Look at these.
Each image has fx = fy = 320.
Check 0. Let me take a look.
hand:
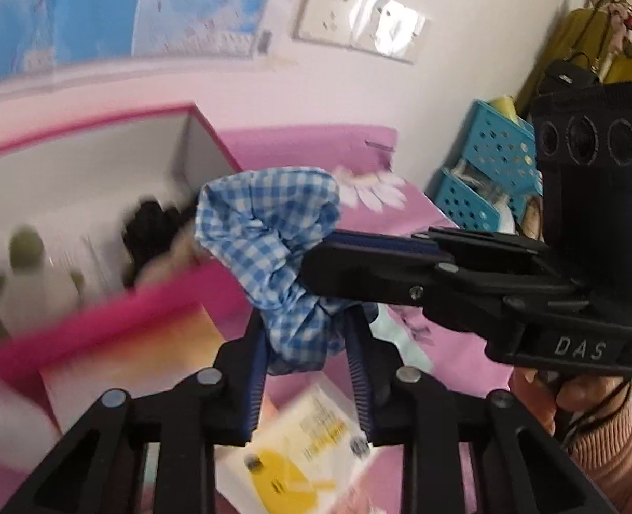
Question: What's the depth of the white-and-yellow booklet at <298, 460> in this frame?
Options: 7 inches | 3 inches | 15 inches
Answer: 7 inches

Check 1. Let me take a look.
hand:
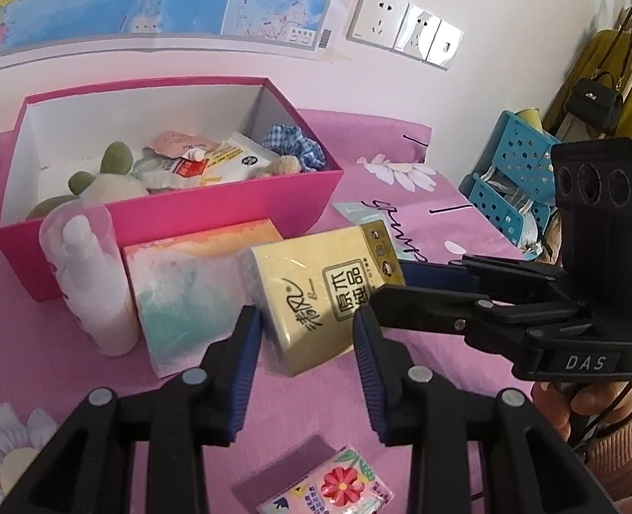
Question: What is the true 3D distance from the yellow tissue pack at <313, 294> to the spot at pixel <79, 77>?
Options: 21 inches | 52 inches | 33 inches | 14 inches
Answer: 14 inches

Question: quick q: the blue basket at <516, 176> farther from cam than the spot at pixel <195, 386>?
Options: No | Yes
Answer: Yes

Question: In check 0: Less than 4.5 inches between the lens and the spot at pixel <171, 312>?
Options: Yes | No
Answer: No

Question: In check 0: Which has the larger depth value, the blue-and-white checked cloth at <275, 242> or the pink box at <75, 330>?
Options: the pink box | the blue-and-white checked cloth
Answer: the pink box

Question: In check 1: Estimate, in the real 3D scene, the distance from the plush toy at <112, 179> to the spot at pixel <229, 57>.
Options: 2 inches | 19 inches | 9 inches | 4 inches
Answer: 9 inches

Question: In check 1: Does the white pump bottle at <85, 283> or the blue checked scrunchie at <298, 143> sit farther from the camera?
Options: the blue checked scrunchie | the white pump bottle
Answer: the blue checked scrunchie

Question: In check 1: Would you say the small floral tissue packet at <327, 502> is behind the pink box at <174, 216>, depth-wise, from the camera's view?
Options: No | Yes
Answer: No

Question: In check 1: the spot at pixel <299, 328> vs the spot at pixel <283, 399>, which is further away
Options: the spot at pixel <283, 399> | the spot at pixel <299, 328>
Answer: the spot at pixel <283, 399>

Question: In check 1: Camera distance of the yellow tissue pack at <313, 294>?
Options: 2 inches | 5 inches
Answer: 5 inches

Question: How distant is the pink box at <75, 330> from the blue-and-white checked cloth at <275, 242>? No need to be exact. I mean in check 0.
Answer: 5 inches.

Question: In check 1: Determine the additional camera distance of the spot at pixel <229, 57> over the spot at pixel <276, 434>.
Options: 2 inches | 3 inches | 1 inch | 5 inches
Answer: 5 inches

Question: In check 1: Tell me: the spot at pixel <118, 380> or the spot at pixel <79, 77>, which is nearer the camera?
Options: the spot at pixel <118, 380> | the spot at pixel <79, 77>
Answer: the spot at pixel <118, 380>

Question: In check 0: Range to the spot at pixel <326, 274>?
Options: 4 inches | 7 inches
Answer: 4 inches

